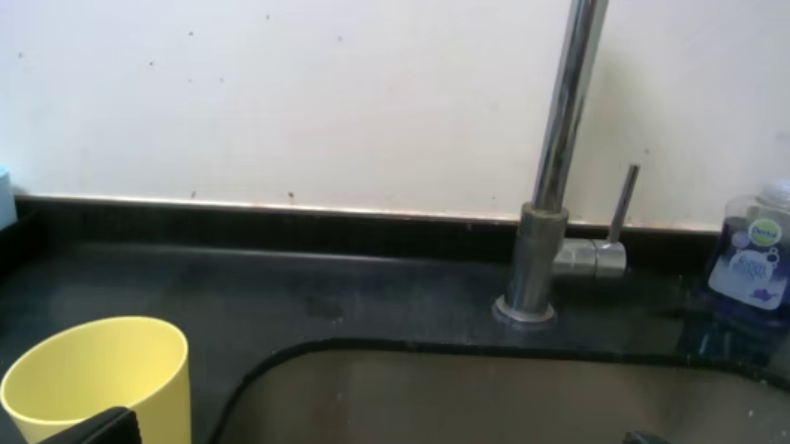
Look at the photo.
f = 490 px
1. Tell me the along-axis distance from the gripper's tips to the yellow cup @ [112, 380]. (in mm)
approximately 105 millimeters
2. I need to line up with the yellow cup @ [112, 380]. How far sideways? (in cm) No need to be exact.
15 centimeters left
